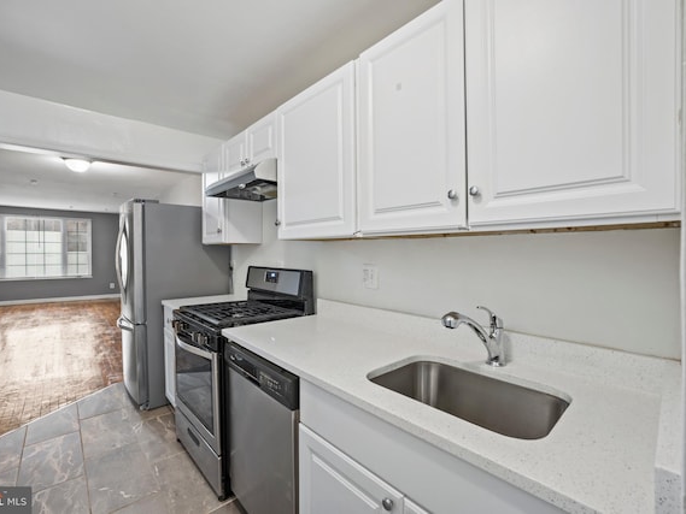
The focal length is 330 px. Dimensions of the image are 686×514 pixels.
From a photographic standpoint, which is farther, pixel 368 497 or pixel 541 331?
pixel 541 331

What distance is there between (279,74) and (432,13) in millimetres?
1131

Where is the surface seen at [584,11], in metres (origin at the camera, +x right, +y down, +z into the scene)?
(0.58, -0.59, 0.82)

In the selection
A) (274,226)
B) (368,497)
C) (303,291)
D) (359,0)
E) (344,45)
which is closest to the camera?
(368,497)

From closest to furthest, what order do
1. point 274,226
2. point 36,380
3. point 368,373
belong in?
point 368,373 → point 274,226 → point 36,380

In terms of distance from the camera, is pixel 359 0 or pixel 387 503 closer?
pixel 387 503

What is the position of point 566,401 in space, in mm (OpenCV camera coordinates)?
(645, 419, 984)

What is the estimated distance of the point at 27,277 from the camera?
25.2 feet

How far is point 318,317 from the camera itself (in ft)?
6.60

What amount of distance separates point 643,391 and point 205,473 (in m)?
2.01

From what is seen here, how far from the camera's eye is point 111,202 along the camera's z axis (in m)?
7.00

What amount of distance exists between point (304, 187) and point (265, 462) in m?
1.24

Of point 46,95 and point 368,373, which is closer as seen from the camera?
point 368,373

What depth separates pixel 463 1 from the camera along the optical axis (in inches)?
40.7

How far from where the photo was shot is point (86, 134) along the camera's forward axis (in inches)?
94.1

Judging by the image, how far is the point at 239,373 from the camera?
153cm

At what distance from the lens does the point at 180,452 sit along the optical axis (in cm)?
213

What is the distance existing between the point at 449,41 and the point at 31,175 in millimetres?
5949

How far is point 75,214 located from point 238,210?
810 cm

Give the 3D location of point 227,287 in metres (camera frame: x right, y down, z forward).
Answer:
(-1.12, 0.29, 3.17)

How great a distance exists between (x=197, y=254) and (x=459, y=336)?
2403 millimetres

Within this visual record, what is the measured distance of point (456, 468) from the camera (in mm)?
736

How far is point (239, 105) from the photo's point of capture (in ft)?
7.79
